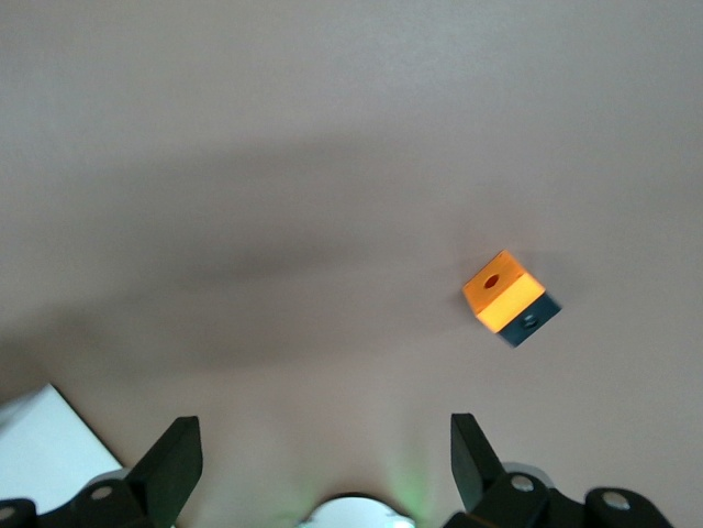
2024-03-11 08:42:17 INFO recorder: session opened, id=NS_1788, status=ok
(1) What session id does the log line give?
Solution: The session id in the log line is NS_1788.
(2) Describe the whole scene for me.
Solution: A plain grey-beige surface fills most of the view, with soft shadows across its left side. A small block, part orange and part dark, with round holes in it, sits right of centre. Two black gripper fingers come in from the bottom edge, with a white angular object at the lower left and a white rounded shape between the fingers.
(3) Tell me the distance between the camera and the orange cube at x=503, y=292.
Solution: approx. 0.461 m
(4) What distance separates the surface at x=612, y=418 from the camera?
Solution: approx. 0.610 m
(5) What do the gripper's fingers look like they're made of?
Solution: They look like black plastic, with metal screws or pins in them.
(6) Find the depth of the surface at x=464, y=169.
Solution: approx. 0.480 m
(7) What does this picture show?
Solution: It shows a small orange and dark block on a plain greyish surface, seen from above a gripper with two black fingers.
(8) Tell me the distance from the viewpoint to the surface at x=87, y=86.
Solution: approx. 0.452 m
